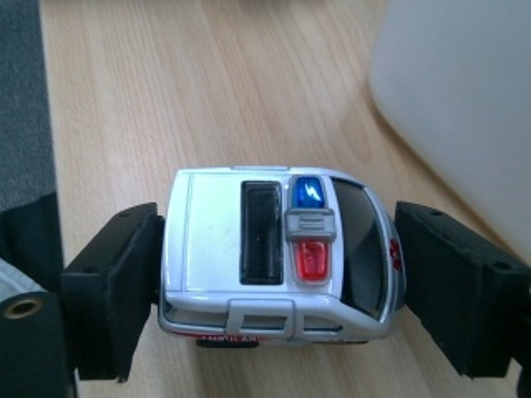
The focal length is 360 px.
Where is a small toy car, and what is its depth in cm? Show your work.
Location: (284, 272)
Opposite edges: (163, 256), (400, 256)
Size in the image = 400 - 163 = 237 px
Physical size ≈ 5.6 cm
Depth = focal length · physical size / size in the image = 360 · 5.6 / 237 = 8.5 cm
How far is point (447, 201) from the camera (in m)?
0.14
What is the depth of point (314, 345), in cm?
12.2
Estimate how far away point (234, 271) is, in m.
0.08
